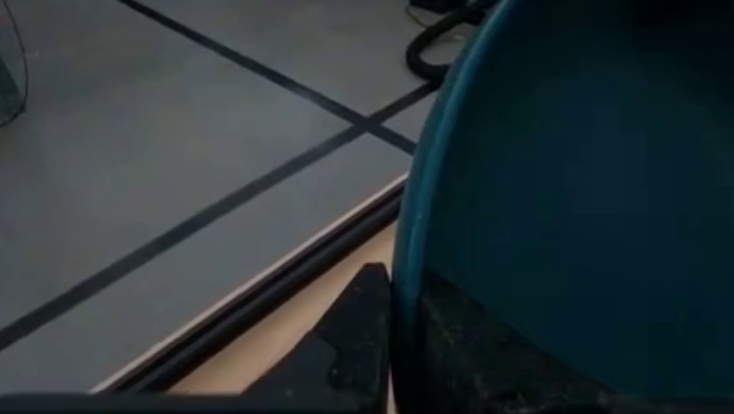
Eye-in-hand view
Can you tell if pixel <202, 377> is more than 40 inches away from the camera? nope
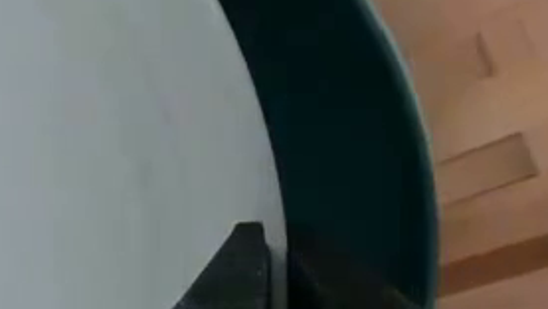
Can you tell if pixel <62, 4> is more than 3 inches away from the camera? yep
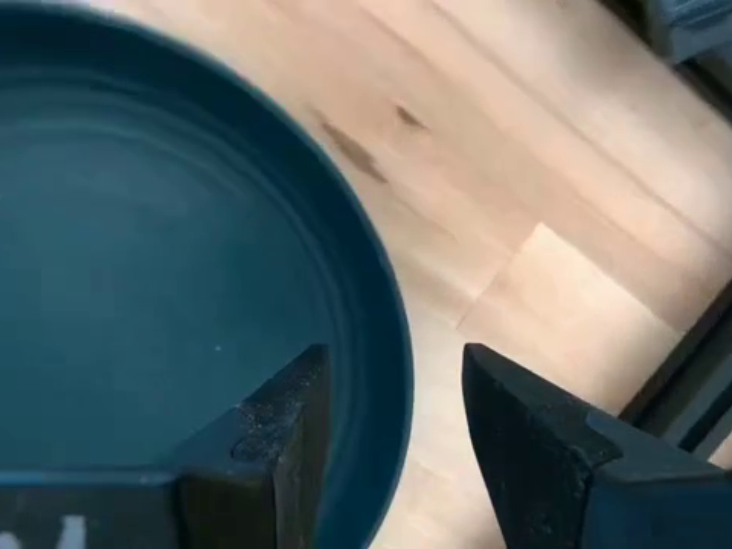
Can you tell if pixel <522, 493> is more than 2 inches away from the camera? yep
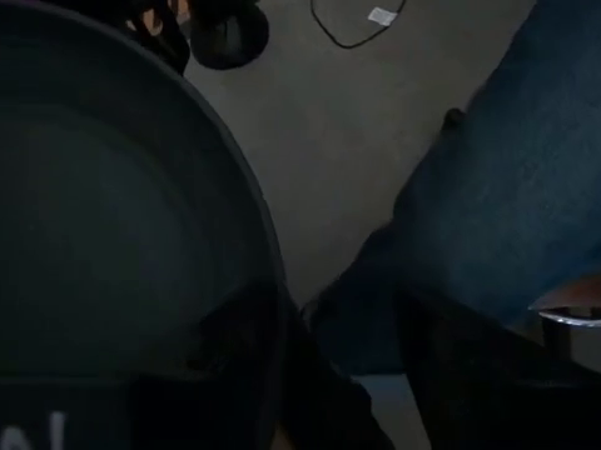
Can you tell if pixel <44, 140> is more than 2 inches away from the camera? yep
